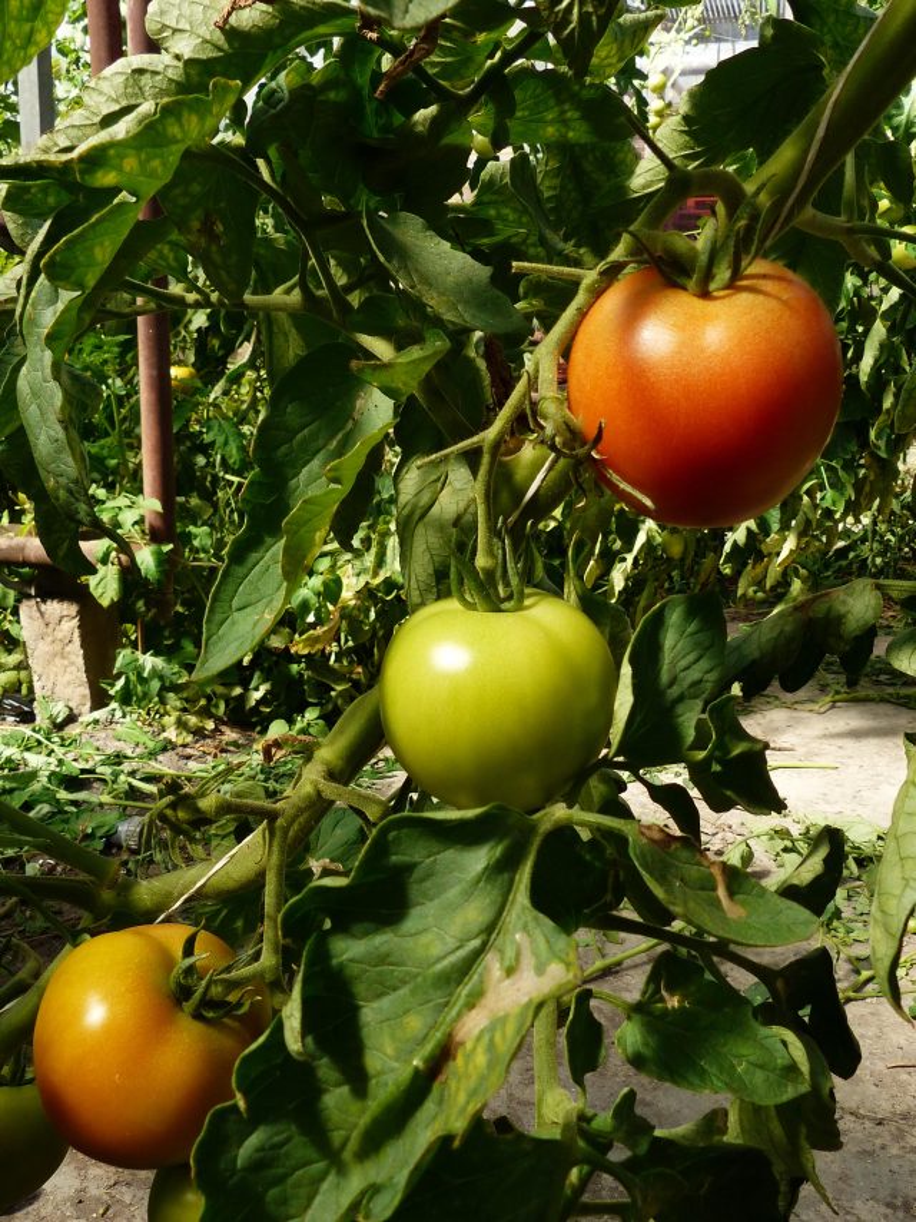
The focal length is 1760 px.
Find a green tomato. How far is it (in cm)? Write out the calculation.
Position in the image: (497, 701)
Endpoints: (382, 716), (614, 684)
Apparent size = sqrt((614 - 382)^2 + (716 - 684)^2) = 234 px
True size ≈ 6.5 cm
Depth = focal length * true size / apparent size = 1760 * 6.5 / 234 = 48.9 cm
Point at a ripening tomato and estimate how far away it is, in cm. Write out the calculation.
Position in the image: (707, 394)
Endpoints: (581, 425), (839, 357)
Apparent size = sqrt((839 - 581)^2 + (425 - 357)^2) = 267 px
True size ≈ 7.5 cm
Depth = focal length * true size / apparent size = 1760 * 7.5 / 267 = 49.4 cm
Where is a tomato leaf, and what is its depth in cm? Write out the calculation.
Position in the image: (292, 495)
Endpoints: (209, 676), (352, 349)
Apparent size = sqrt((352 - 209)^2 + (676 - 349)^2) = 357 px
True size ≈ 10.4 cm
Depth = focal length * true size / apparent size = 1760 * 10.4 / 357 = 51.3 cm
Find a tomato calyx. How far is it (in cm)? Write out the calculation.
Position in the image: (713, 236)
Endpoints: (633, 261), (759, 208)
Apparent size = sqrt((759 - 633)^2 + (261 - 208)^2) = 137 px
True size ≈ 3.9 cm
Depth = focal length * true size / apparent size = 1760 * 3.9 / 137 = 50.1 cm
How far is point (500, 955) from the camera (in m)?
0.465
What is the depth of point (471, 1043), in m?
0.440
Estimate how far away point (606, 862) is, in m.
0.516
